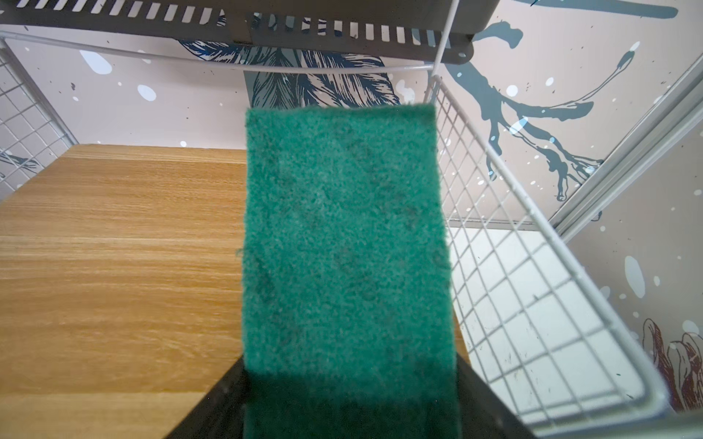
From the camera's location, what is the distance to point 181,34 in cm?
20.2

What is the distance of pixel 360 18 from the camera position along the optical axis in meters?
0.182

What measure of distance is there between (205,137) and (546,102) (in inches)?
22.34

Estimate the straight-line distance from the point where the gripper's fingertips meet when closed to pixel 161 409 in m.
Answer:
0.080

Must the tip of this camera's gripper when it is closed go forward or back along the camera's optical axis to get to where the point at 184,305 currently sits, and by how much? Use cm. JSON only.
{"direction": "forward", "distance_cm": 3.3}

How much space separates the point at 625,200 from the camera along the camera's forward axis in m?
0.452

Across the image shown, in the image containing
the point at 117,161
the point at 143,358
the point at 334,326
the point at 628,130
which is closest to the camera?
the point at 334,326

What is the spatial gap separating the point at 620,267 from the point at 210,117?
0.768m

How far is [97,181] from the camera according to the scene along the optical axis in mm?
183

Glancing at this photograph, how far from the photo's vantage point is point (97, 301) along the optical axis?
0.127 metres

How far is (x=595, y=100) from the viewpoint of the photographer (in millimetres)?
389

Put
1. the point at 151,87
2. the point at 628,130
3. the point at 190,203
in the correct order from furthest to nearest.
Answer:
the point at 628,130
the point at 151,87
the point at 190,203

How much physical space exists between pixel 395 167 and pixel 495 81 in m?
0.398

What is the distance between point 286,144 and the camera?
8.4 cm

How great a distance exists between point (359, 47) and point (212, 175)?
0.156m

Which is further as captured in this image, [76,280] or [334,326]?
[76,280]

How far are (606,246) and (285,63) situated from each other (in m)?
0.661

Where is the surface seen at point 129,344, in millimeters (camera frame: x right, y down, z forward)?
(-103, 56, 115)

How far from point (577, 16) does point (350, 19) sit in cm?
33.6

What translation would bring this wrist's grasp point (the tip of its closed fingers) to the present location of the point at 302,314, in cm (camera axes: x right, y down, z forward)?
(-1.4, -2.1, -1.7)

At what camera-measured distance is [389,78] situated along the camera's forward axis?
14.73 inches

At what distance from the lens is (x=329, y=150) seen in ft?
0.275

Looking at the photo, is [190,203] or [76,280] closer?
[76,280]

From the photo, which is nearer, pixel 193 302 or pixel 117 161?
pixel 193 302

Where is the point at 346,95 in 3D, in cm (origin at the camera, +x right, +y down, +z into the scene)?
(-0.6, -17.7, 38.9)

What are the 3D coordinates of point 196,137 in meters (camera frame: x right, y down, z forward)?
(-0.268, -0.127, 0.429)

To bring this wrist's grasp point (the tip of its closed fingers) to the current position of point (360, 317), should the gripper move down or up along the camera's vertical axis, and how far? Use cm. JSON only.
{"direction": "up", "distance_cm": 2.1}
